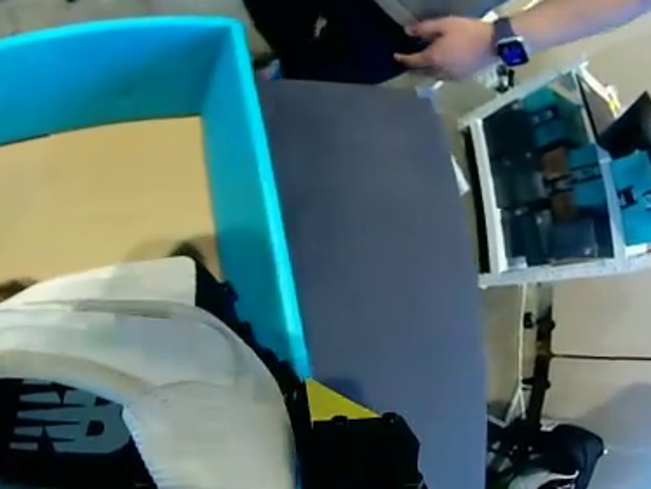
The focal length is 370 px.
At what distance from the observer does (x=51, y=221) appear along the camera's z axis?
245 mm

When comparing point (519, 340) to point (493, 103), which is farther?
point (519, 340)

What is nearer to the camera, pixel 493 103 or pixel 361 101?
pixel 361 101

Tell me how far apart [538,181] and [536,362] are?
39.37 inches

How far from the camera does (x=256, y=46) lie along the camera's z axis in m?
1.223

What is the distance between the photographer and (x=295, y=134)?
0.372 metres

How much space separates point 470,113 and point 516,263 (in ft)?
2.370

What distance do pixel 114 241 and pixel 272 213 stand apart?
166 mm

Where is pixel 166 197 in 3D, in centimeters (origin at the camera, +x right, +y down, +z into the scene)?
(-13.7, -4.1, 29.4)

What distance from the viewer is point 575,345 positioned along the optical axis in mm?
1494

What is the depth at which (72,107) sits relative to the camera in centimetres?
22.6

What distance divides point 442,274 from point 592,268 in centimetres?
104.0

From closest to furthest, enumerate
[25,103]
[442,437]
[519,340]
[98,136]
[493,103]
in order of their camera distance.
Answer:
[25,103], [98,136], [442,437], [493,103], [519,340]

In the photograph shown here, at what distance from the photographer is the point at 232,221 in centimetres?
25.5

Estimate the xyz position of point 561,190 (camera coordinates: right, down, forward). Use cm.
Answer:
(92.9, -20.7, 121.0)

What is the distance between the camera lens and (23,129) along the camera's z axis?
8.77 inches

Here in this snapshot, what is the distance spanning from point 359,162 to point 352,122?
0.049 m

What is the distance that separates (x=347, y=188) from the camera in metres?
0.390

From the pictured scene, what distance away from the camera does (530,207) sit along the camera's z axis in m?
1.342

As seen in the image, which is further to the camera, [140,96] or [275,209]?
[140,96]

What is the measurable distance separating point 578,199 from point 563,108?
389 mm

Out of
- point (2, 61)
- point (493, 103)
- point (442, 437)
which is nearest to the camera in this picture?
point (2, 61)

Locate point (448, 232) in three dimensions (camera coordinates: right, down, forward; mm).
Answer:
(156, -15, 447)
